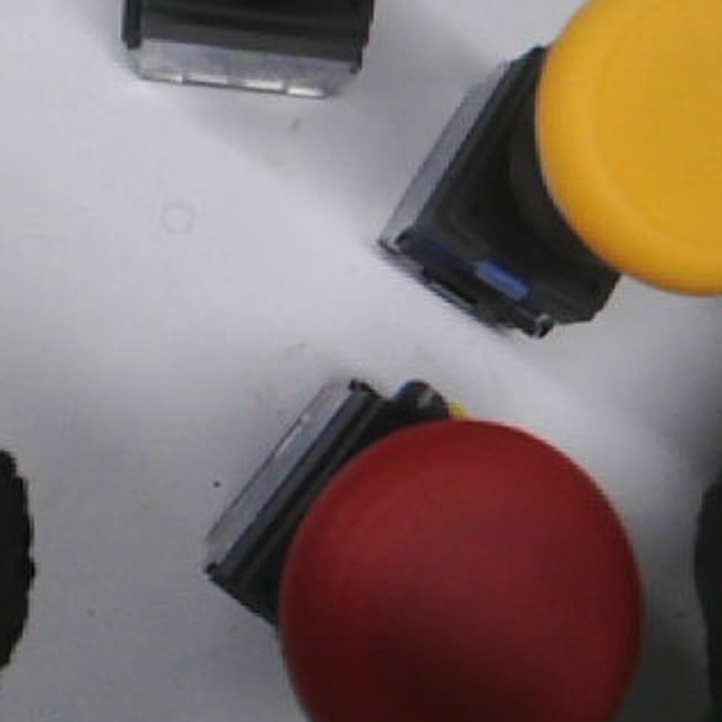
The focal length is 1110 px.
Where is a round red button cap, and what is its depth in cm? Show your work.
Position in the image: (463, 597)
Edge pixels: (279, 612), (638, 612)
Apparent size = 638 − 279 = 359 px
Real size ≈ 3.8 cm
Distance = focal length × real size / apparent size = 1110 × 3.8 / 359 = 11.7 cm
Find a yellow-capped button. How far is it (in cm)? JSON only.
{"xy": [695, 119], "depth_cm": 12.5}
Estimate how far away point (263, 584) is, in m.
0.148
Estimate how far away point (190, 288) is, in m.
0.186
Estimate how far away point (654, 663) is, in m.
0.199
